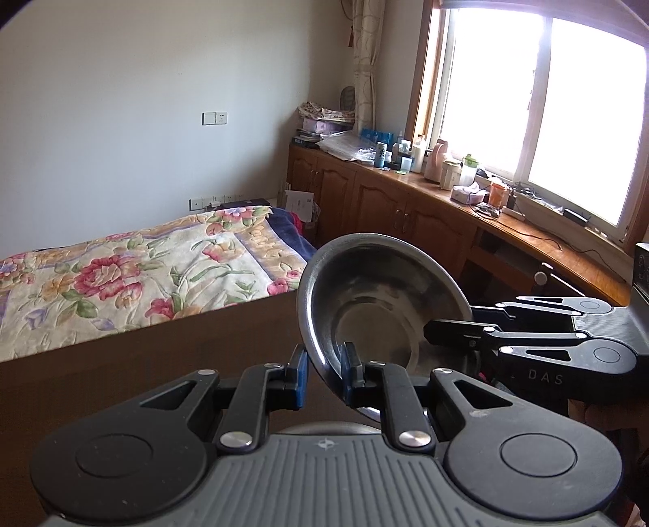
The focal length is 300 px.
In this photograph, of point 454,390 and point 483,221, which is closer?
point 454,390

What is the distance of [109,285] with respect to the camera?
817 mm

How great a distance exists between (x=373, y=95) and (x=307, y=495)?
219.8 centimetres

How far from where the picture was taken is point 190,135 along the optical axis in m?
1.661

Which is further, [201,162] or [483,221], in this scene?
[201,162]

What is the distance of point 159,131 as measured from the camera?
1.522m

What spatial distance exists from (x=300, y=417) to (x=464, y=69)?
2001 millimetres

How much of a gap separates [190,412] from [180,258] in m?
1.087

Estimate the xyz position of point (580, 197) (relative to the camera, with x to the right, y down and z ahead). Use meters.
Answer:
(1.273, -0.431, 1.093)

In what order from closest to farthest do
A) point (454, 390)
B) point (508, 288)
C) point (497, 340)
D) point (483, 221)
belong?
point (454, 390)
point (497, 340)
point (483, 221)
point (508, 288)

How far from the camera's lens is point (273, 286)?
38.04 inches

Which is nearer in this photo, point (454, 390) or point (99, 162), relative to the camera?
point (454, 390)

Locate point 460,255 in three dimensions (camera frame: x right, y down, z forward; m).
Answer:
(0.572, -0.117, 1.227)

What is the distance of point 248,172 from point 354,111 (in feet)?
2.907

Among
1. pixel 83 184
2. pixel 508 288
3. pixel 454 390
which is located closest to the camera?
pixel 454 390

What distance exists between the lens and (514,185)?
4.325 feet

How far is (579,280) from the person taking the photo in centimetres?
78.4

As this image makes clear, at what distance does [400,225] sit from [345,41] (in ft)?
5.447

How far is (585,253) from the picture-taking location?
1036 mm

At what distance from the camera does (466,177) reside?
1.391m

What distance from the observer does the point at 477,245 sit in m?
1.160

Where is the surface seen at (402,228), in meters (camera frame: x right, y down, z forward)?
(0.366, -0.269, 1.471)

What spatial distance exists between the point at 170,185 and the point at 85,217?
2.103 feet
